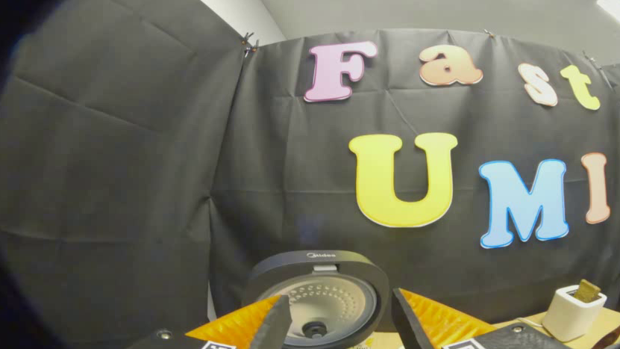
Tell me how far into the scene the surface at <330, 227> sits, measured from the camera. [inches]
28.5 inches
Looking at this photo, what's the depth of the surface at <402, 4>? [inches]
66.5 inches
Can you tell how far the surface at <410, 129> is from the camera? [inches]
28.5 inches
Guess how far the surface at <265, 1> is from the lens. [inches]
78.3 inches
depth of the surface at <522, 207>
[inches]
20.6 inches
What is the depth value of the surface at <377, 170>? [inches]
28.2 inches
